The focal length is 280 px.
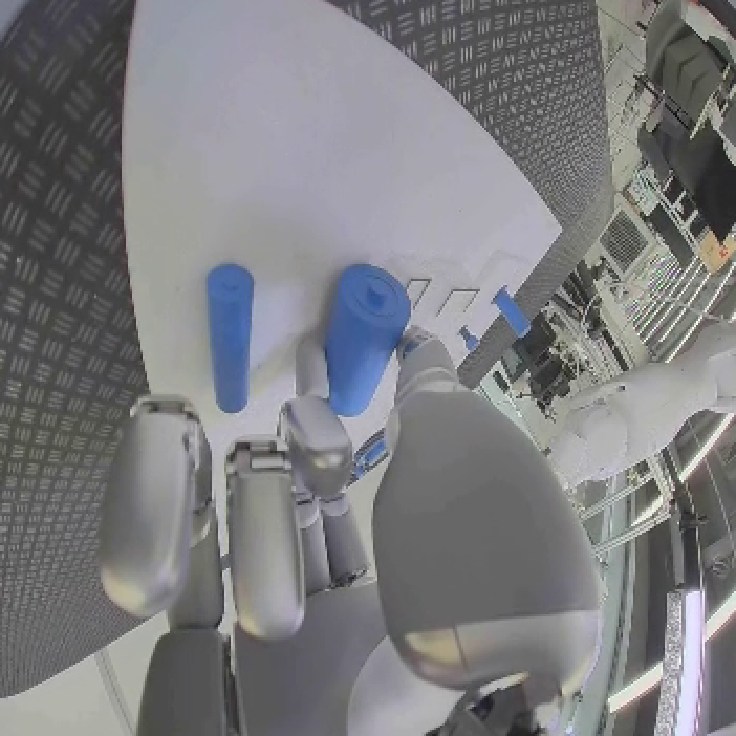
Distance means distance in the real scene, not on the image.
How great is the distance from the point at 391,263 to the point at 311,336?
0.155 feet

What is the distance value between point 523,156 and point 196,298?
7.09 inches

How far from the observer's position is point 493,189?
0.471ft

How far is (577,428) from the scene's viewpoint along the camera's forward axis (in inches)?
11.95

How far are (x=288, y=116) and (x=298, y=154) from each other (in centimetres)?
1.0

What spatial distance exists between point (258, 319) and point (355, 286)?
0.04m

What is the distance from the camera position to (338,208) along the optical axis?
95 millimetres

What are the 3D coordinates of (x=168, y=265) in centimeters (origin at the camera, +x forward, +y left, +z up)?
(6.9, 5.7, 2.5)

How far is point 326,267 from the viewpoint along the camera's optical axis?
11.1cm

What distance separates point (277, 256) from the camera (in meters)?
0.09

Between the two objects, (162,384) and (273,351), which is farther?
(273,351)

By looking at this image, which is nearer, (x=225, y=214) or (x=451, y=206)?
(x=225, y=214)

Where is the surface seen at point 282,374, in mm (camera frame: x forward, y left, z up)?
(139, 43, -2)

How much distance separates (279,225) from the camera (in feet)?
0.28

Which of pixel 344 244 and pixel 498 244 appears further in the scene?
pixel 498 244

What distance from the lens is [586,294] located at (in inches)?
24.38

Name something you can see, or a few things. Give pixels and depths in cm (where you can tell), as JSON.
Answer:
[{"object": "thinner blue peg", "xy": [229, 334], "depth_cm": 8.0}, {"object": "short blue cylinder", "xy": [365, 334]}]

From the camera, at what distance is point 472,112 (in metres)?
0.10
